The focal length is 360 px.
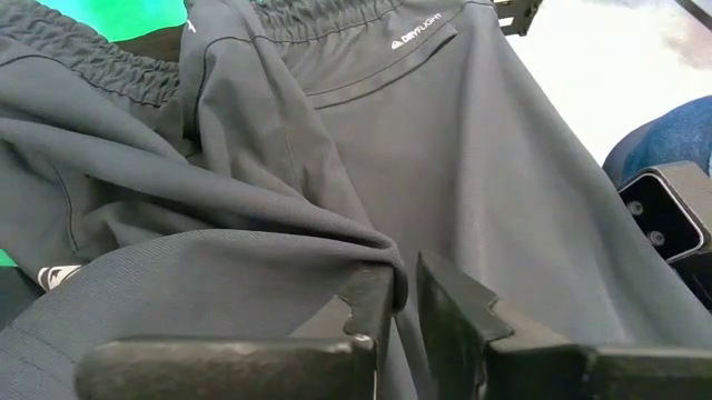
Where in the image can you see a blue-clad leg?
(656, 132)

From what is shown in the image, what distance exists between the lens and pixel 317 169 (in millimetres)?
234

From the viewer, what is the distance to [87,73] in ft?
0.922

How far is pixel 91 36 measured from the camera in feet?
0.964

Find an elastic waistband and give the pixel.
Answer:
(323, 13)

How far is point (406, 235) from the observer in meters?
0.212

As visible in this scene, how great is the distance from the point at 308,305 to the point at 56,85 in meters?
0.209

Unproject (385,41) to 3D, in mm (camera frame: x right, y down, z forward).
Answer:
(22, -134, 298)

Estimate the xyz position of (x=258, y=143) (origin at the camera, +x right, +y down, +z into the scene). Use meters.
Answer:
(-0.066, -0.039, 0.237)

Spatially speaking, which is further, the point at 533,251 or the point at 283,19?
the point at 283,19

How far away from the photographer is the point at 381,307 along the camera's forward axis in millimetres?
69

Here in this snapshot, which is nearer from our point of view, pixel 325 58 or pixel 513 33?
pixel 325 58

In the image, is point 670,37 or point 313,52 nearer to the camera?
point 313,52

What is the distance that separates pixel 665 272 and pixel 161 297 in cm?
24.2

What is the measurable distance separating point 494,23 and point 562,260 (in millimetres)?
192

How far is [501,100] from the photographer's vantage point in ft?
0.833

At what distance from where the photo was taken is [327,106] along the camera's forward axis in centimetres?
26.5

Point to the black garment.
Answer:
[358, 230]

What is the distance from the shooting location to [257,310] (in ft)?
0.558
